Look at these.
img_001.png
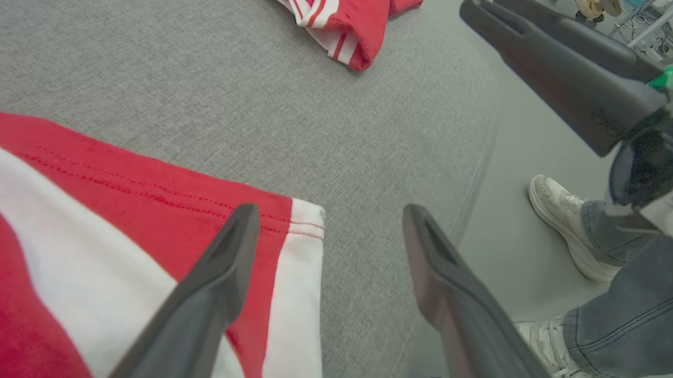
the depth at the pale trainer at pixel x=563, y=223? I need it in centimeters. I'd say 79.3 centimetres.
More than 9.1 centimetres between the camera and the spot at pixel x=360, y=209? Yes.
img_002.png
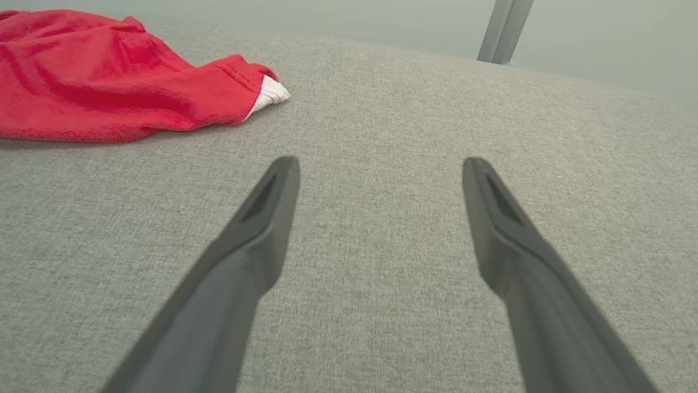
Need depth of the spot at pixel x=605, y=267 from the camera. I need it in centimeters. Around 22.9 centimetres.
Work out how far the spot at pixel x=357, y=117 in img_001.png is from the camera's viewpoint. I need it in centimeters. Roughly 24.2 centimetres.
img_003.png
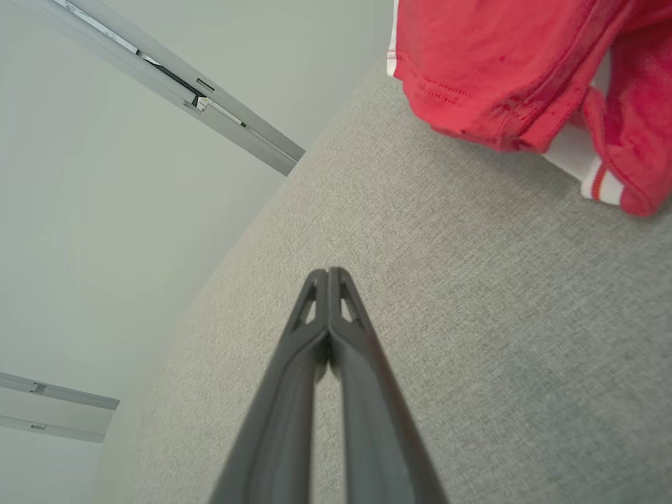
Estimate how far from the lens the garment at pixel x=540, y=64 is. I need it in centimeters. The depth is 12.7 centimetres.
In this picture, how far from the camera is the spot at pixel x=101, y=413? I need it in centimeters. Depth: 106.5 centimetres.
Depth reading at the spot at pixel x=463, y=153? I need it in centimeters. Somewhere near 20.7 centimetres.
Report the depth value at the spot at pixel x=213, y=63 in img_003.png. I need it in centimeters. The camera is 62.7 centimetres from the spot at pixel x=213, y=63 in img_003.png.
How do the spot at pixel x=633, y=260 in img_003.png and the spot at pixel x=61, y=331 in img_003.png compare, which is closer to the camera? The spot at pixel x=633, y=260 in img_003.png, it seems.
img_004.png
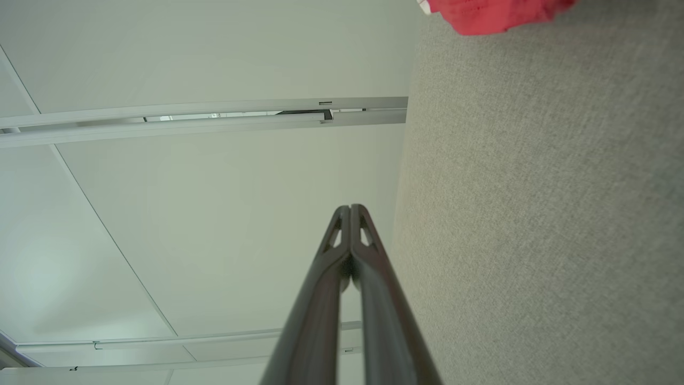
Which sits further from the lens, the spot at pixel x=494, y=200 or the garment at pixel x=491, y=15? I'd go with the spot at pixel x=494, y=200.
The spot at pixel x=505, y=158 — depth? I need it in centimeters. The depth is 18.0 centimetres.
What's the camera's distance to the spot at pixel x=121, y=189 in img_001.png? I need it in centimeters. It's about 13.8 centimetres away.
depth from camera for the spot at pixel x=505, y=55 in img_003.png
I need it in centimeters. The depth is 14.3 centimetres.
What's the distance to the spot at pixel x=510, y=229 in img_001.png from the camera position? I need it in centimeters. Somewhere near 77.6 centimetres.
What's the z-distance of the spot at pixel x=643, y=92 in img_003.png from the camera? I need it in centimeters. I'd estimate 12.9 centimetres.
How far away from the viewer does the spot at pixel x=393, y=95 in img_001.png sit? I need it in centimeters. It's about 27.7 centimetres away.
